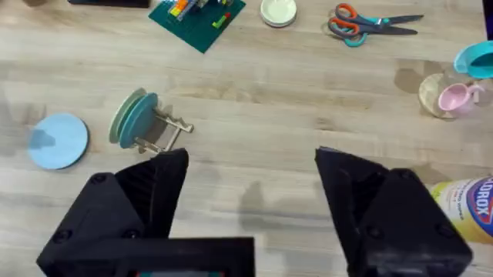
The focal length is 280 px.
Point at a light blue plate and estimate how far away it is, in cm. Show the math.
Location: (58, 139)
Edge pixels: (29, 141), (88, 141)
Span in the image = 88 - 29 = 59 px
Real span ≈ 11.9 cm
Depth = focal length × real span / span in the image = 280 × 11.9 / 59 = 56.5 cm
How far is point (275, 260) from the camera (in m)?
0.516
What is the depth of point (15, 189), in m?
0.545
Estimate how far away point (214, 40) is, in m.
0.629
